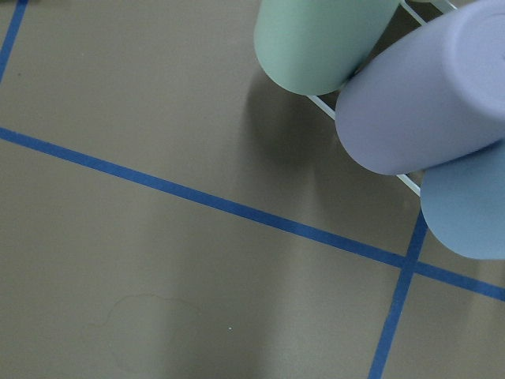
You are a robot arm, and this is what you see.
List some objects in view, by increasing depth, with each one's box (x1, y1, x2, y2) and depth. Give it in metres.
lavender plastic cup: [336, 0, 505, 174], 0.158 m
light blue cup: [421, 141, 505, 259], 0.203 m
mint green cup: [254, 0, 399, 96], 0.206 m

